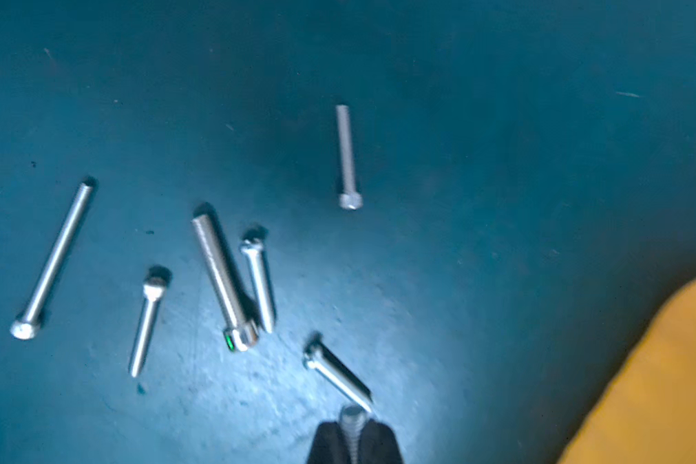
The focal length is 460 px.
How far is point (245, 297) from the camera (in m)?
0.172
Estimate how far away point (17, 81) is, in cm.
15.7
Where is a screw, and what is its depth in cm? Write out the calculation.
Pixel: (26, 325)
Edge pixels: (19, 338), (94, 186)
Apparent span = √((94 − 19)² + (338 − 186)²) = 169 px
Real span ≈ 5.7 cm
Distance from the camera = focal length × real span ÷ apparent span = 460 × 5.7 ÷ 169 = 15.5 cm
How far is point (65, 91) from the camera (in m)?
0.159
